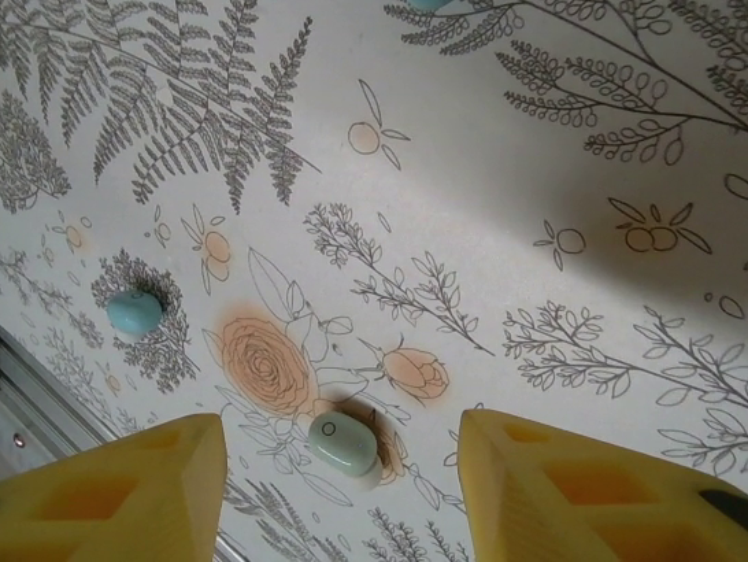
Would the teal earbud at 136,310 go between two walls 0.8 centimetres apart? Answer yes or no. no
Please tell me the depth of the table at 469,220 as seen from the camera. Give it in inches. about 4.8 inches
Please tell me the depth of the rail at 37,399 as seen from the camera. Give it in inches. about 11.8 inches
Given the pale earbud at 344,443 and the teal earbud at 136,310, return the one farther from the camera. the teal earbud
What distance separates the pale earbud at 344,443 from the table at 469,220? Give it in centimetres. about 7.9 centimetres
